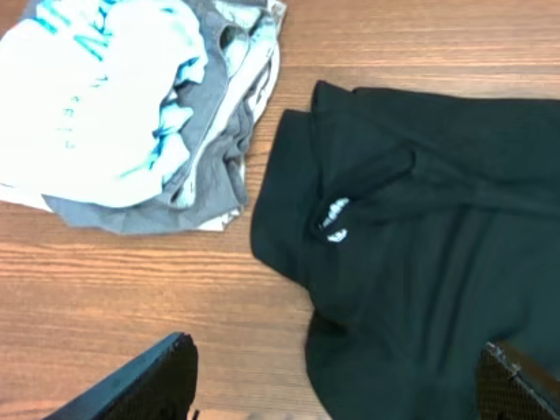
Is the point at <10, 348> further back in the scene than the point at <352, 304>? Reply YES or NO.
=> YES
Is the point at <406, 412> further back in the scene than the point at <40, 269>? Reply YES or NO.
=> NO
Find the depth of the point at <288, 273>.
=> Roughly 46.8 cm from the viewpoint.
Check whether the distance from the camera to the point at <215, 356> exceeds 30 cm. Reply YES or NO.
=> YES
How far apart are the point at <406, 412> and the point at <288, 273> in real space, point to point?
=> Straight line: 18.0 cm.
